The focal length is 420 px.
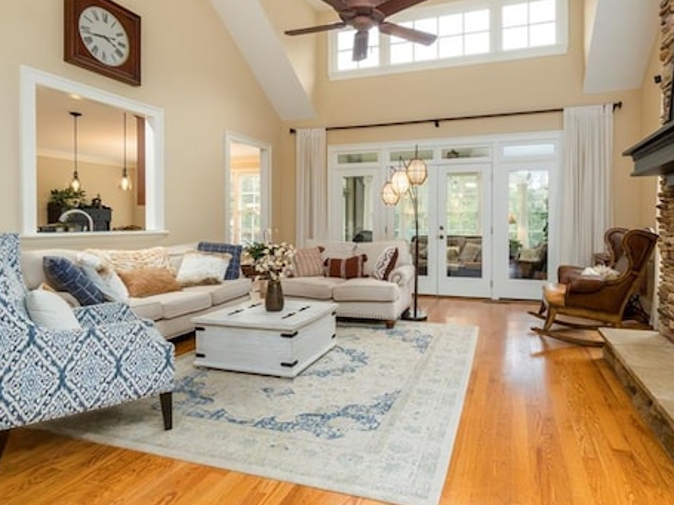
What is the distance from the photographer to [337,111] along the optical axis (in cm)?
682

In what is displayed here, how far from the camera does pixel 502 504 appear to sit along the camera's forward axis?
1.74m

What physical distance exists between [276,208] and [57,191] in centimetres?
455

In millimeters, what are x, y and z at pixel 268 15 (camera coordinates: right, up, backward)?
(-881, 3145, -5556)

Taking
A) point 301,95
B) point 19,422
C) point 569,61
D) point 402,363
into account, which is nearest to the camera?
point 19,422

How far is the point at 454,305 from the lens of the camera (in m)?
5.64

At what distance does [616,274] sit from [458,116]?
3269 mm

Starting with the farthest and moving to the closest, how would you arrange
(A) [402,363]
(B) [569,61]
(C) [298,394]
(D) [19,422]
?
(B) [569,61] → (A) [402,363] → (C) [298,394] → (D) [19,422]

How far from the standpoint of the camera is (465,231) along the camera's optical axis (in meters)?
6.15

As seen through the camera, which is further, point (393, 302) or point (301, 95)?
point (301, 95)

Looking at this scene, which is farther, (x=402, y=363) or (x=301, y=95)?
(x=301, y=95)

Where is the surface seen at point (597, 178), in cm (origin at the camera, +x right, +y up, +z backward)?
(339, 96, -517)

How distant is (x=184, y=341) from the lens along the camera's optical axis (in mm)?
4265

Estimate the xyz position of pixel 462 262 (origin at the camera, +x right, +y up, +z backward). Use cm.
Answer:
(190, -15, -621)

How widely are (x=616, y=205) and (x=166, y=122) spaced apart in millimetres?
5713

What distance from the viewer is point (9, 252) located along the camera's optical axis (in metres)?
2.18

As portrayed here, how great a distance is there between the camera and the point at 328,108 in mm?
6885

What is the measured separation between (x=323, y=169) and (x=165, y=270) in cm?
335

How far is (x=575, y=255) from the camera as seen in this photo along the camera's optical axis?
5324mm

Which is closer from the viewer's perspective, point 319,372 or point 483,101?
point 319,372

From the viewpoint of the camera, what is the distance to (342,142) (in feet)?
22.5

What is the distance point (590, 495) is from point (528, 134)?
196 inches

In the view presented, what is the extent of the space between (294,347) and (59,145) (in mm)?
7571
